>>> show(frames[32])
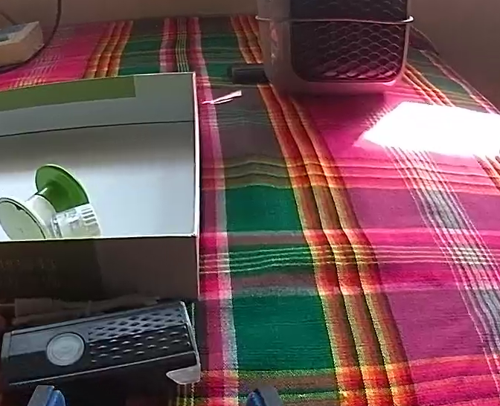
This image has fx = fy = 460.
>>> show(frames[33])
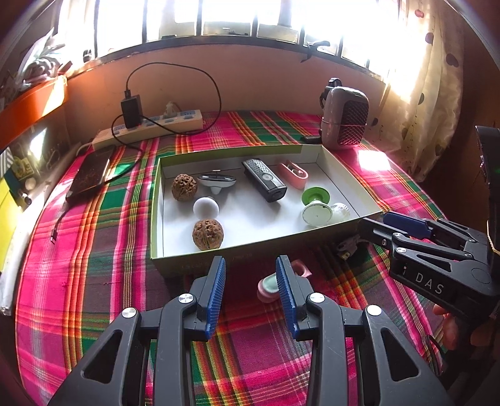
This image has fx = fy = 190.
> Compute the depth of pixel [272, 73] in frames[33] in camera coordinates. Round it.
42 centimetres
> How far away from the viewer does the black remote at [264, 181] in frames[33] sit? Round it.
22 centimetres
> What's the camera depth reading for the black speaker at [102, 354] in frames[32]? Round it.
13 centimetres
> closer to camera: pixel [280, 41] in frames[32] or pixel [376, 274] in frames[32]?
Pixel [376, 274] in frames[32]
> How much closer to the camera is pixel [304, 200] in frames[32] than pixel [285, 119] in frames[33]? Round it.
23 centimetres
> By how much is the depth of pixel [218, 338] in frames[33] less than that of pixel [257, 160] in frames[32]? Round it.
14 centimetres
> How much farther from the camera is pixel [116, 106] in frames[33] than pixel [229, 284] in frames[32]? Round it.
17 centimetres
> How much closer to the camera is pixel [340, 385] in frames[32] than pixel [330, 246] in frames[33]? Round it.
4 centimetres
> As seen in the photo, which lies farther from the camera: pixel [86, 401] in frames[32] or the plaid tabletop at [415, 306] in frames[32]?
The plaid tabletop at [415, 306] in frames[32]
